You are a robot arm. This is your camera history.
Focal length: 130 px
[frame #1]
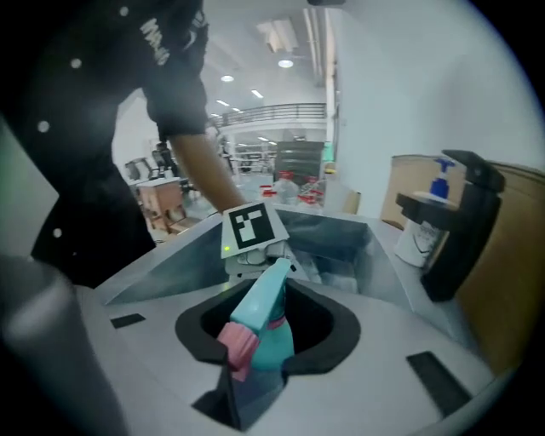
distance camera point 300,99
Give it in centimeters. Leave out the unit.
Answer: 404
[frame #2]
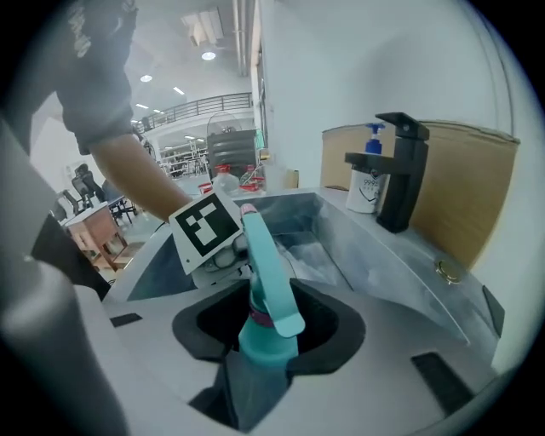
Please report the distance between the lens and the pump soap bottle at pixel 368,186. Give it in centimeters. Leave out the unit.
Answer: 21
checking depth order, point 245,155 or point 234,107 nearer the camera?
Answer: point 245,155
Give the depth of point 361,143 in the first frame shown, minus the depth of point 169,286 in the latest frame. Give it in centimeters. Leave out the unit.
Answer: 63
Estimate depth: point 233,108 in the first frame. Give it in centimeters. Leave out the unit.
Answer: 477
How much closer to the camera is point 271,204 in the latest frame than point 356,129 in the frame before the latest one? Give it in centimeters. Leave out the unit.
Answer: 53
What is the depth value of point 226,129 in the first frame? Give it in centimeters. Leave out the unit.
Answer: 533
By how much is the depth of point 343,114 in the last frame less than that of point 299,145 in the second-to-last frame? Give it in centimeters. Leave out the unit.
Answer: 85
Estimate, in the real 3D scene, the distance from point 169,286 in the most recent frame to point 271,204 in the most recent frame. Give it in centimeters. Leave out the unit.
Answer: 31
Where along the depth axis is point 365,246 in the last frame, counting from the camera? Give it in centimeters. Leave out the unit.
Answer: 19
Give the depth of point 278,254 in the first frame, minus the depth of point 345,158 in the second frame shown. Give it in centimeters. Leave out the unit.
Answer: 4
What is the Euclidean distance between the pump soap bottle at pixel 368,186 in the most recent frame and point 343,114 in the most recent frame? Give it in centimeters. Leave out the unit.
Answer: 36
